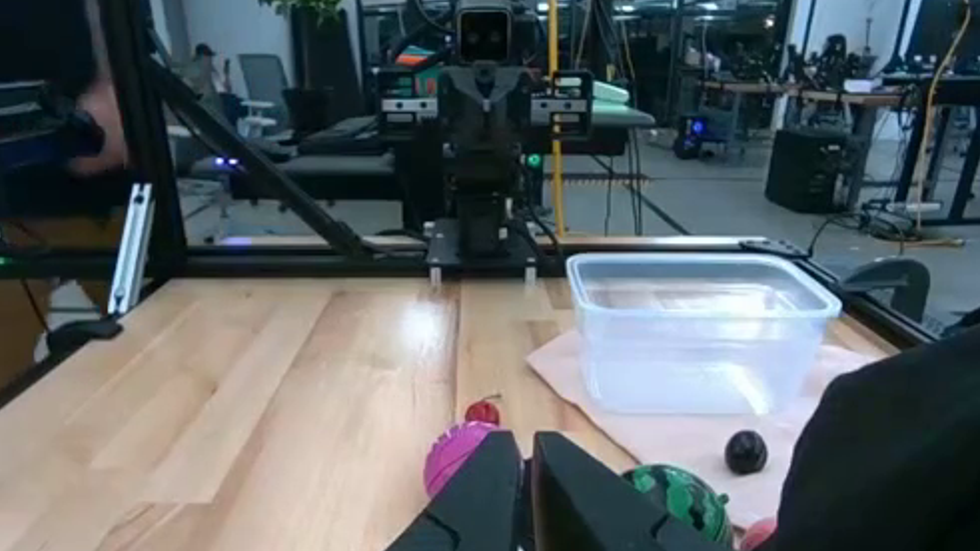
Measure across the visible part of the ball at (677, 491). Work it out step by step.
Real size ≈ 4.8 cm
Edge pixels: (639, 467), (730, 525)
Size in pixels = sqrt((730 - 639)^2 + (525 - 467)^2) = 108 px
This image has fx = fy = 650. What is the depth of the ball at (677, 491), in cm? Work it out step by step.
Distance from the camera = focal length * real size / size in pixels = 650 * 4.8 / 108 = 28.9 cm
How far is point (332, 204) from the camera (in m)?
1.141
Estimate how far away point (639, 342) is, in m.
0.432
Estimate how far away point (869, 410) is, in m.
0.198
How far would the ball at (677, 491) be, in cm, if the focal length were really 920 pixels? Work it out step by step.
Distance from the camera = focal length * real size / size in pixels = 920 * 4.8 / 108 = 40.9 cm
